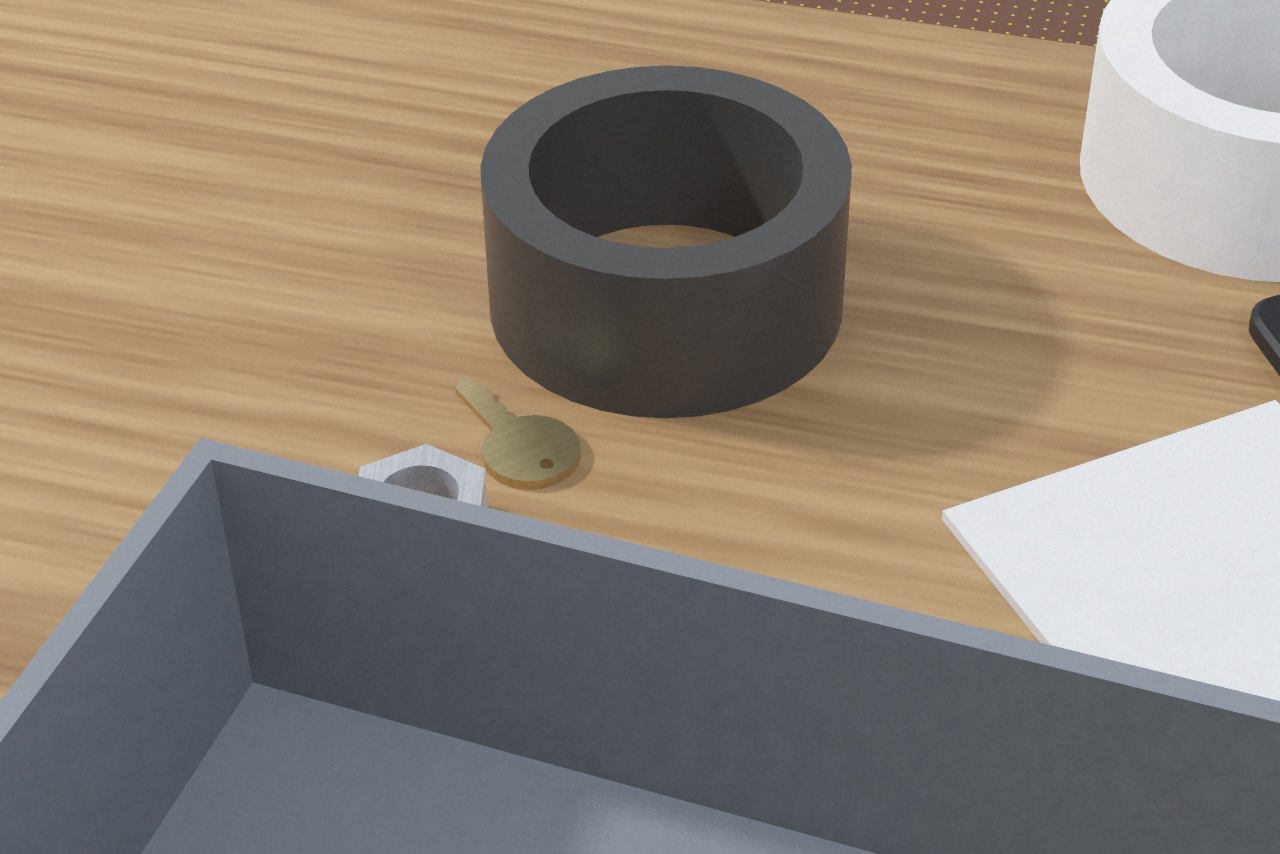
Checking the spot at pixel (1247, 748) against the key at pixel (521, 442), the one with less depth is the spot at pixel (1247, 748).
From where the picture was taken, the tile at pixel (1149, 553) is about 0.554 metres away.
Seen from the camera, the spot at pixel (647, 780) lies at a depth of 0.497 metres.
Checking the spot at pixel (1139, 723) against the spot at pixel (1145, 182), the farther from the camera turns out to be the spot at pixel (1145, 182).
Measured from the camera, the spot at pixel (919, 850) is 0.480 metres away.
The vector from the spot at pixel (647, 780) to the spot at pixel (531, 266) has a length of 0.154 metres.
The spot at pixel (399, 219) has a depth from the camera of 0.670 metres.
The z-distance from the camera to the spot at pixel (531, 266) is 0.585 metres.
